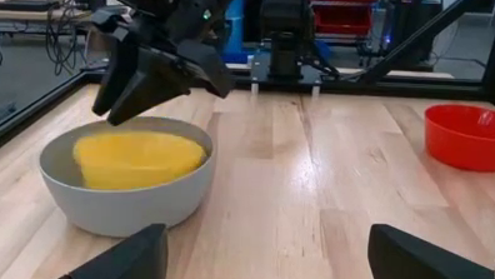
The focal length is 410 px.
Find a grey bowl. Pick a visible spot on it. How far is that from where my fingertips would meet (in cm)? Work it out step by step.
Where the fingertips would meet: at (272, 245), depth: about 11.0 cm
Grey bowl: at (113, 213), depth: about 32.2 cm
Ahead = object depth - fingertip depth = 32.2 - 11.0 = 21.2 cm
Right of the fingertips: about -10.7 cm
Down from the fingertips: about 1.2 cm
Straight-line distance = sqrt(ahead^2 + right^2 + down^2) = sqrt(21.2^2 + (-10.7)^2 + 1.2^2) = 23.8 cm
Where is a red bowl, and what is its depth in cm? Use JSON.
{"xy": [476, 142], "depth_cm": 45.5}
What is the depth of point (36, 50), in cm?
435.0
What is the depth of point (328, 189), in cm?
43.2
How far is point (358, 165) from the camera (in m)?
0.48
